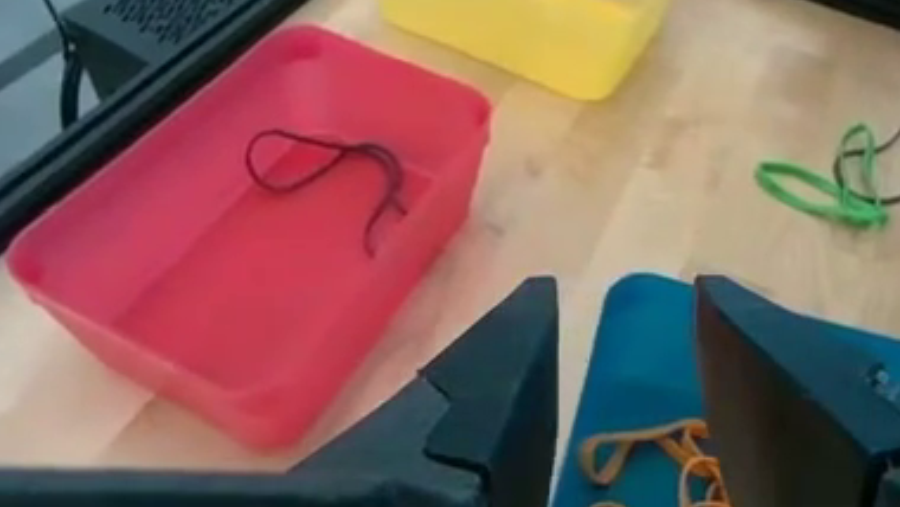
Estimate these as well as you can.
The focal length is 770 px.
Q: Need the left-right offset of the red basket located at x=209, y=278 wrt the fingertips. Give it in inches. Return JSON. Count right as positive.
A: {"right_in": -7.0}
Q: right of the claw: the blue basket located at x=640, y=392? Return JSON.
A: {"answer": true}
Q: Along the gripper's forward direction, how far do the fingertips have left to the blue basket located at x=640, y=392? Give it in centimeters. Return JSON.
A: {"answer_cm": 20.0}
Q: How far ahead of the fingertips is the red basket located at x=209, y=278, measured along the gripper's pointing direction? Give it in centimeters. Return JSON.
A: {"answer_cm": 23.3}
